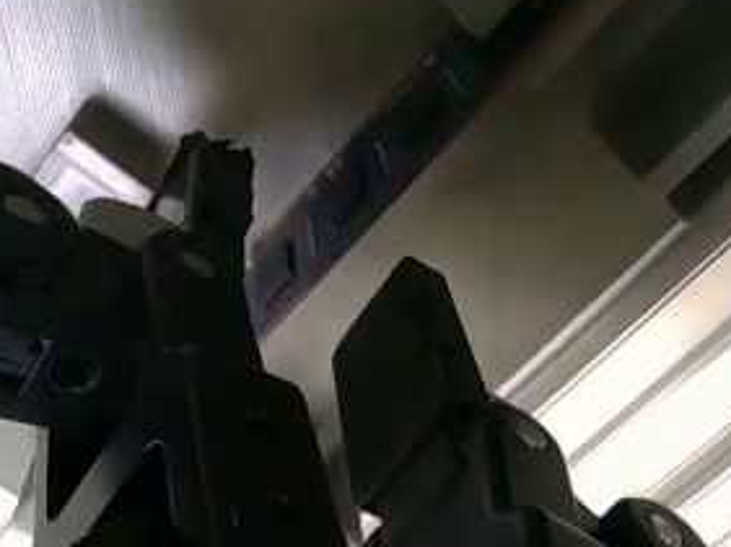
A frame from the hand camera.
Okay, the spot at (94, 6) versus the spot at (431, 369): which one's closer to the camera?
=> the spot at (431, 369)
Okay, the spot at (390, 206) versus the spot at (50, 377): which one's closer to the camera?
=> the spot at (50, 377)
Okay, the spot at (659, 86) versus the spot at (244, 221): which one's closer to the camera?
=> the spot at (244, 221)
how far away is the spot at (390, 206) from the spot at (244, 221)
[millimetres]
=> roughly 26 millimeters
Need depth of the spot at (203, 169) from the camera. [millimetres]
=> roughly 135 millimeters
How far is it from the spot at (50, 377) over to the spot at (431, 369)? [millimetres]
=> roughly 46 millimeters
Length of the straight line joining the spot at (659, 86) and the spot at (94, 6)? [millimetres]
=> roughly 89 millimeters
